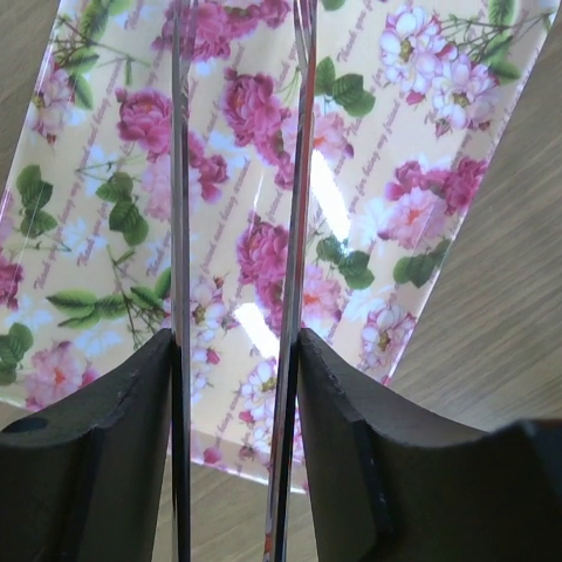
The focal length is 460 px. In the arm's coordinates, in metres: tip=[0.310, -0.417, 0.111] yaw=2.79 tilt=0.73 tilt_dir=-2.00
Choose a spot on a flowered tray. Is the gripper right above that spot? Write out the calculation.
Flowered tray: at (419, 82)
Going straight down, the gripper lands at: (225, 291)
Gap right in the image ≈ 0.098 m
Gap up in the image ≈ 0.105 m
Image right, in the arm's axes = (cos(yaw), sin(yaw)) = (cos(2.79), sin(2.79)) = (-0.939, 0.344)
Image up, in the arm's axes = (-sin(yaw), cos(yaw)) = (-0.344, -0.939)
Move = gap right · image right + gap up · image up = 0.098 · (-0.939, 0.344) + 0.105 · (-0.344, -0.939) = (-0.128, -0.065) m
Goal = tip + move = (0.310, -0.417) + (-0.128, -0.065) = (0.182, -0.482) m
Distance to move = √((-0.128)² + (-0.065)²) = 0.144 m
Lined up (within 0.02 m)? 0.144 ≥ 0.02, so no
